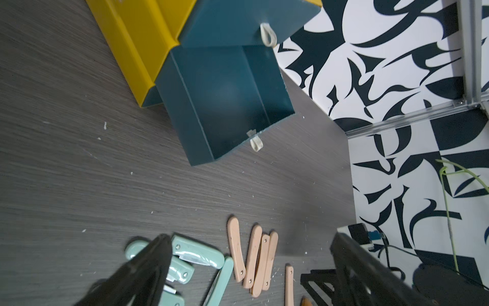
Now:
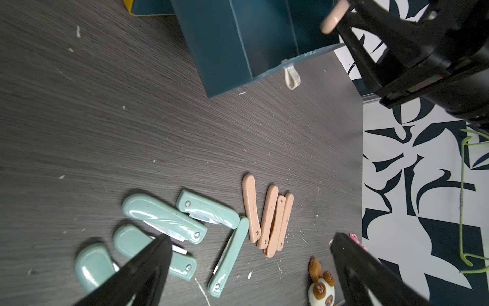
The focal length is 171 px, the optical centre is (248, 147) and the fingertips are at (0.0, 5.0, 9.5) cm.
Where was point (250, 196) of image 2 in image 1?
[234, 237]
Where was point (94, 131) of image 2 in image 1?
[109, 193]
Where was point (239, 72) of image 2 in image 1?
[206, 156]
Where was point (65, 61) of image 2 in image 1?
[95, 146]
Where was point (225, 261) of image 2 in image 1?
[211, 300]
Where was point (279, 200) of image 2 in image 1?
[263, 239]
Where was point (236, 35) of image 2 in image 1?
[203, 136]
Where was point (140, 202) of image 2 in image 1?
[139, 247]
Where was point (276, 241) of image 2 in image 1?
[261, 280]
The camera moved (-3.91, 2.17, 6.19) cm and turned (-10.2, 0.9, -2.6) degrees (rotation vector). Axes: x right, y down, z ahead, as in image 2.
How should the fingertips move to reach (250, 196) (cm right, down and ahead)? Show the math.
Same point in image 1: (234, 237)
Lens distortion: small
Corrected for the turn = (234, 237) rotated by (10.2, -0.9, 2.6) degrees = (229, 201)
Parallax in x = 229 - 250 = -21 px
Pixels from centre = 229 - 248 = -19 px
Depth = (focal length * move right - pixels from centre * move ahead) / parallax = (171 * (-3.91) - (-19) * 6.19) / (-21) = (-668.61 - (-117.61)) / (-21) = -551 / (-21) = 26.2 cm
Right of the camera: about 0.4 cm
Down from the camera: about 7.0 cm
From the fingertips = (right, down, depth) - fingertips = (0.4, 7.0, 26.2) - (0.0, 5.0, 9.5) = (0.4, 2.0, 16.7) cm
Between the fingers? no
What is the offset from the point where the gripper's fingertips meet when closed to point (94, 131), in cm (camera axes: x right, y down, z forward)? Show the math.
Same point in image 1: (109, 193)
Lens distortion: small, but non-square pixels can throw off triangulation
Estimated depth: about 15.6 cm
Right of the camera = (x - centre x) * depth / focal length = (94 - 248) * 15.6 / 171 = -14.0 cm
Down from the camera = (y - centre y) * depth / focal length = (131 - 147) * 15.6 / 171 = -1.5 cm
From the fingertips = (right, down, depth) - fingertips = (-14.0, -1.5, 15.6) - (0.0, 5.0, 9.5) = (-14.0, -6.5, 6.1) cm
Between the fingers? no
